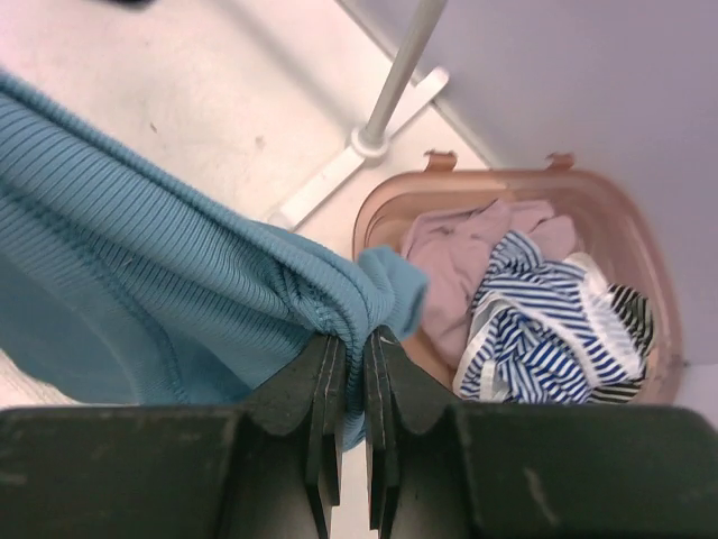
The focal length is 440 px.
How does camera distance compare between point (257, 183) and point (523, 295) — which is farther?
point (257, 183)

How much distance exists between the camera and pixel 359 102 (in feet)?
2.10

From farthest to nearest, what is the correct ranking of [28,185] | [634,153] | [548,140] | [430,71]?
[430,71]
[548,140]
[634,153]
[28,185]

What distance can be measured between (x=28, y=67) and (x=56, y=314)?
50.2 centimetres

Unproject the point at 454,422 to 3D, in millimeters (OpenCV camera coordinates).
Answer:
(7, 11, 32)

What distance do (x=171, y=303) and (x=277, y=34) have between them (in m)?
0.59

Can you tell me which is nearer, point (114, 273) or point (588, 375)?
point (114, 273)

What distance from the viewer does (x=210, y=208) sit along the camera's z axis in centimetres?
14.2

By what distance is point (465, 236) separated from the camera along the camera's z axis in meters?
0.55

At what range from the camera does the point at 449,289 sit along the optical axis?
1.703ft

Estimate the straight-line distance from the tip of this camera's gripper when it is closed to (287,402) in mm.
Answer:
72

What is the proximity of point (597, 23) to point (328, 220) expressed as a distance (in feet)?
1.26

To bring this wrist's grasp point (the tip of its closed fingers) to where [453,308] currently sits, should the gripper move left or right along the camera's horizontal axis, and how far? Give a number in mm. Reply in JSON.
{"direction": "right", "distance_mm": 116}

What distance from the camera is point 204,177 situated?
0.54 metres

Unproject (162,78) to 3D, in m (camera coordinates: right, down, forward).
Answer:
(-0.249, -0.243, 0.560)

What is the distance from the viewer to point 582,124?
57.6cm

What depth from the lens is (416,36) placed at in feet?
1.39

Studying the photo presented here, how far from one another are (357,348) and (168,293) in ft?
0.24

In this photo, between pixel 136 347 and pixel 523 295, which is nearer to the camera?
pixel 136 347

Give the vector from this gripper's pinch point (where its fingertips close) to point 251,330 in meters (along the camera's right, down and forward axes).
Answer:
(-0.033, 0.003, 0.004)

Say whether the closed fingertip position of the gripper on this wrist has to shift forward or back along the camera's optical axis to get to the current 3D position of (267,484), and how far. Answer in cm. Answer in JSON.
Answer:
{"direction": "back", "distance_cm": 10.8}

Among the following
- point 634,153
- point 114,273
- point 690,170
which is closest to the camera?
point 114,273

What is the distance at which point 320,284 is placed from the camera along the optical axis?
133mm

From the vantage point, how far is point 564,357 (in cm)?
48.5

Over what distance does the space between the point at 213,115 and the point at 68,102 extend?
164 millimetres

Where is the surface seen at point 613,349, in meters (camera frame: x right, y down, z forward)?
(0.282, 0.090, 0.481)

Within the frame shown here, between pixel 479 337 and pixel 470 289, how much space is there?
0.07m
